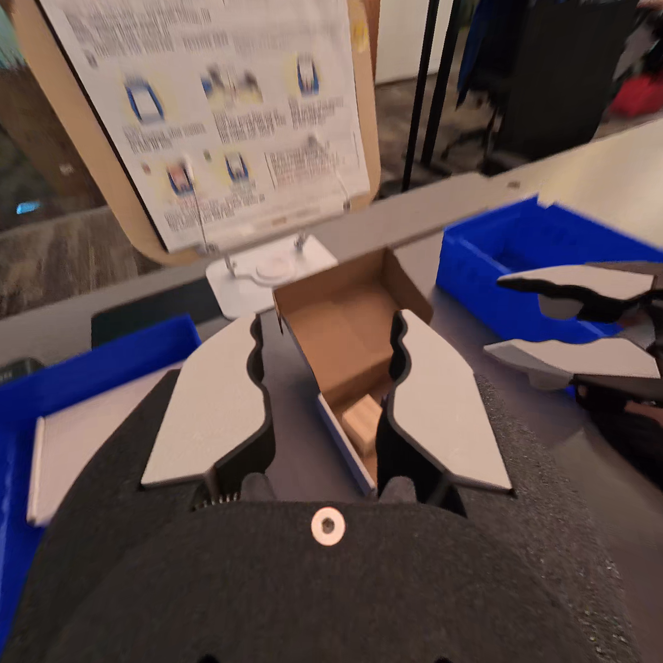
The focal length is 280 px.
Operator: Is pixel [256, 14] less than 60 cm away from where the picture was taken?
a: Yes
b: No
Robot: a
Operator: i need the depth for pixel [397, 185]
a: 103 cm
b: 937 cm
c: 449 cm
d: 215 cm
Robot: d
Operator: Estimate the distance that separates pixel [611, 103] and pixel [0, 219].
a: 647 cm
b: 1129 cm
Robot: a
